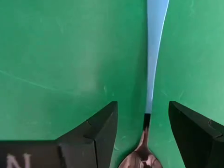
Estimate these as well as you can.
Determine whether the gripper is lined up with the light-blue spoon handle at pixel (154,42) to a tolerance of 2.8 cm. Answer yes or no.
no
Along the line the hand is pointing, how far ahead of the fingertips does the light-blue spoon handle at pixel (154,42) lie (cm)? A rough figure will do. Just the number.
3
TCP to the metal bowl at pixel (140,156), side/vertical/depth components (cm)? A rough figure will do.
left: 0, down: 4, back: 0
